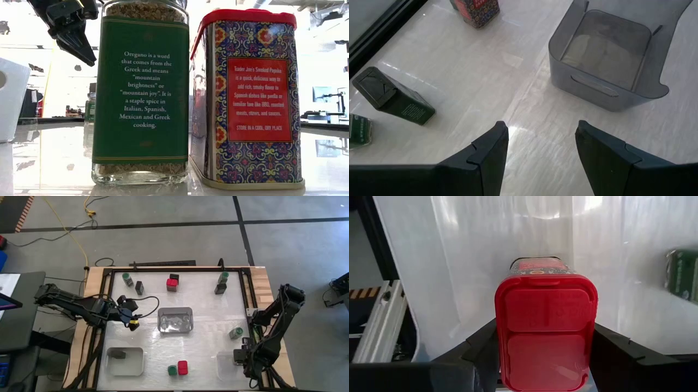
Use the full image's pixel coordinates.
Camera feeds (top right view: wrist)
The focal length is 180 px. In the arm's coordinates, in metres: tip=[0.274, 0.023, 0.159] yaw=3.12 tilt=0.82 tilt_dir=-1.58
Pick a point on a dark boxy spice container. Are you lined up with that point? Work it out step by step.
Dark boxy spice container: at (396, 98)
Going straight down, the gripper lands at: (534, 162)
Offset right in the picture ~ -0.158 m
Offset up in the picture ~ 0.060 m
Picture right, in the arm's axes = (cos(yaw), sin(yaw)) = (cos(3.12), sin(3.12)) = (-1.000, 0.022)
Picture up, in the arm's axes = (-sin(yaw), cos(yaw)) = (-0.022, -1.000)
Move = offset right * picture right + offset up * picture up = -0.158 * (-1.000, 0.022) + 0.060 * (-0.022, -1.000) = (0.157, -0.063) m
New position = tip + move = (0.274, 0.023) + (0.157, -0.063) = (0.431, -0.040) m
Length of the move = sqrt(0.157**2 + (-0.063)**2) = 0.169 m
Lined up (within 0.02 m)? 0.169 >= 0.02, so no
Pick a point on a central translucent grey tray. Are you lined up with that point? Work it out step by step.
Central translucent grey tray: at (602, 54)
Going straight down, the gripper lands at: (534, 162)
Offset right in the picture ~ 0.117 m
Offset up in the picture ~ 0.167 m
Picture right, in the arm's axes = (cos(yaw), sin(yaw)) = (cos(3.12), sin(3.12)) = (-1.000, 0.022)
Picture up, in the arm's axes = (-sin(yaw), cos(yaw)) = (-0.022, -1.000)
Move = offset right * picture right + offset up * picture up = 0.117 * (-1.000, 0.022) + 0.167 * (-0.022, -1.000) = (-0.121, -0.164) m
New position = tip + move = (0.274, 0.023) + (-0.121, -0.164) = (0.153, -0.141) m
Length of the move = sqrt((-0.121)**2 + (-0.164)**2) = 0.204 m
Lined up (within 0.02 m)? 0.204 >= 0.02, so no
